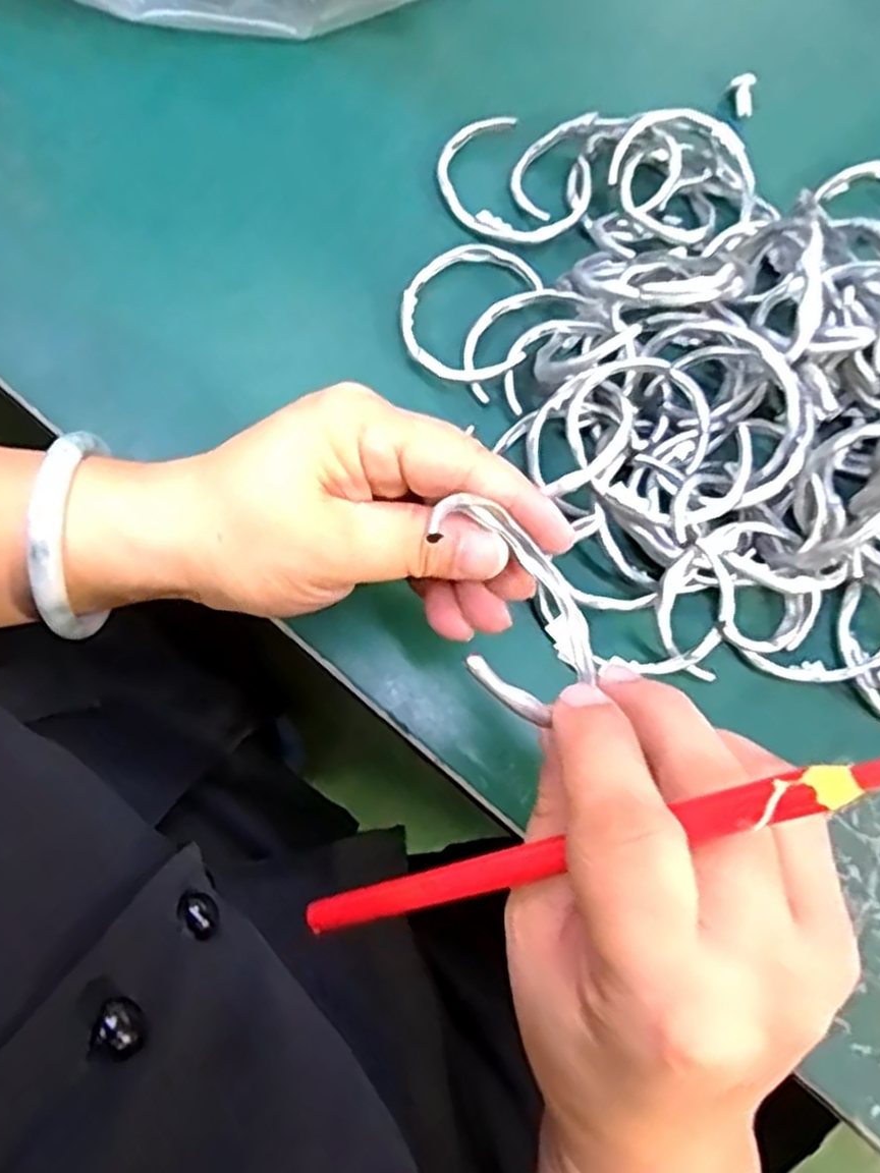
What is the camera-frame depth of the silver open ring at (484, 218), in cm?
34.4
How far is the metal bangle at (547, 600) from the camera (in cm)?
21.1
